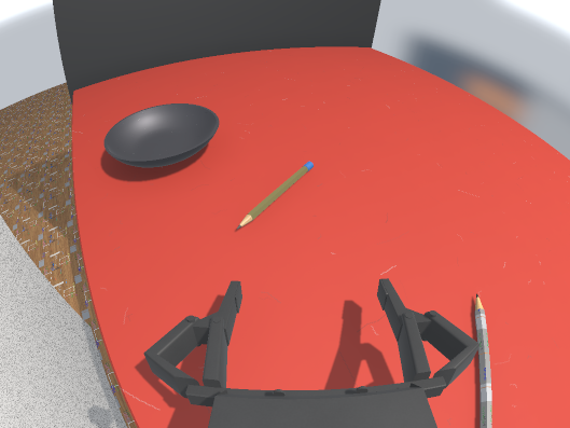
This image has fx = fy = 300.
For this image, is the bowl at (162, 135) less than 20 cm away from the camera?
No
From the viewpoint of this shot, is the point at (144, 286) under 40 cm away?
Yes
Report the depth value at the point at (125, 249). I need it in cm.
22.6
